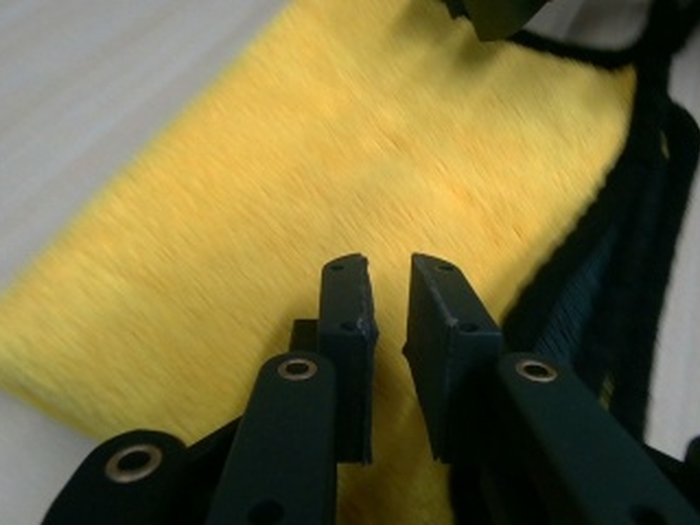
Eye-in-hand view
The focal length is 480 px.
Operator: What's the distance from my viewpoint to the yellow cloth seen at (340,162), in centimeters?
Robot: 14.6
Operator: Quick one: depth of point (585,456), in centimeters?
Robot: 5.3
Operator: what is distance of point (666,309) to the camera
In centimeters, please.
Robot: 15.1
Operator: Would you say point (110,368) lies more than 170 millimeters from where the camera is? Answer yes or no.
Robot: No.
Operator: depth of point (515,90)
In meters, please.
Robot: 0.175
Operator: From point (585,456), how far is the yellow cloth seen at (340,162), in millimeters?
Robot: 111
